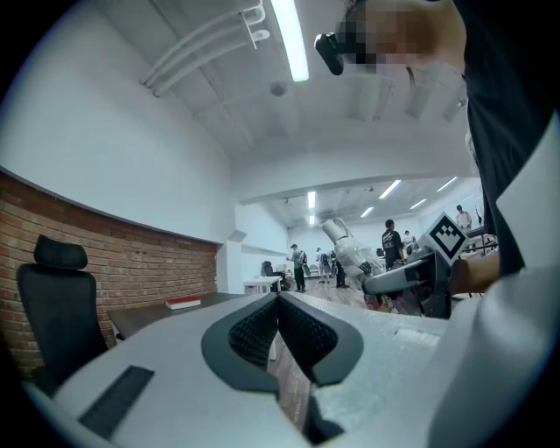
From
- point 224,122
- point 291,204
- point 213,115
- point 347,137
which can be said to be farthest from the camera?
point 291,204

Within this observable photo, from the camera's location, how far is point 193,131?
1.442 meters

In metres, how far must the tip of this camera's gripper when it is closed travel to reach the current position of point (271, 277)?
3.148

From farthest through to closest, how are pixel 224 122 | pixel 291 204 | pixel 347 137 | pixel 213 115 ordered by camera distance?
pixel 291 204 → pixel 347 137 → pixel 224 122 → pixel 213 115

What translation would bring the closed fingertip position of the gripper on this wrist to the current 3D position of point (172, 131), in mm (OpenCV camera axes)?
(-1262, -1156, 984)

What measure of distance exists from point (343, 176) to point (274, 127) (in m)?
1.537

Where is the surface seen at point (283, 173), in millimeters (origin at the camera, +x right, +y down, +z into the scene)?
(68, -858, 2092)

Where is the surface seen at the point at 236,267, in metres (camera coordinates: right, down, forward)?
(-0.709, 0.690, 2.056)

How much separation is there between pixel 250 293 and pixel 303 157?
2839 mm

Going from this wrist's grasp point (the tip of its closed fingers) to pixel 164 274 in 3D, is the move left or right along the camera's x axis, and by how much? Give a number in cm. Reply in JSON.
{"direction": "left", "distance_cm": 118.3}

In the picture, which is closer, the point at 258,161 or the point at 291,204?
the point at 258,161

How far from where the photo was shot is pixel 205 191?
166.6 centimetres

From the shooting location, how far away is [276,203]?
4580 mm

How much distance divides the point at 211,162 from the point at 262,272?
2.939 metres

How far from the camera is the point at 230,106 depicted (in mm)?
1511

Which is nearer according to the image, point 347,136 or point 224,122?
point 224,122

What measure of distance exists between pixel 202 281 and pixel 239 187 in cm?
161.4

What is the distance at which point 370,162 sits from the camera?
178.6cm

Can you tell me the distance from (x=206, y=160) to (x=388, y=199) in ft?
21.390

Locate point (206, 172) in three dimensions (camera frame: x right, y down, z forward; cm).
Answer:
(-107.2, -77.7, 172.2)

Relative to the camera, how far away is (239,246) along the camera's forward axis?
2.260 metres

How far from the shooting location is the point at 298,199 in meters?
4.485

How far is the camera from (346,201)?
15.868ft

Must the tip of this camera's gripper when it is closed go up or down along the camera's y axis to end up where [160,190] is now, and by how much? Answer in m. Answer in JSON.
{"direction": "up", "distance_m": 0.398}

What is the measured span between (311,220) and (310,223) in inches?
7.10

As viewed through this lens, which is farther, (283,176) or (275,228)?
(275,228)

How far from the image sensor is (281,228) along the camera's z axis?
5894mm
